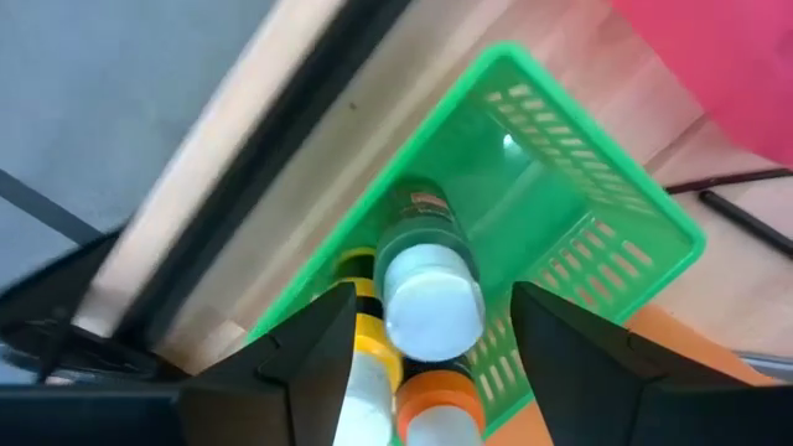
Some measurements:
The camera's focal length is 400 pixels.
### From where the camera stands, is the white cap at 430,286 or the green basket at 574,224 closer?
the white cap

### Wider than 10 mm? I mean the white cap at 430,286. Write 1 for yes and 0 for no.
1

### how far away is the green basket at 574,224 from the white cap at 430,286
Answer in mm.
128 mm

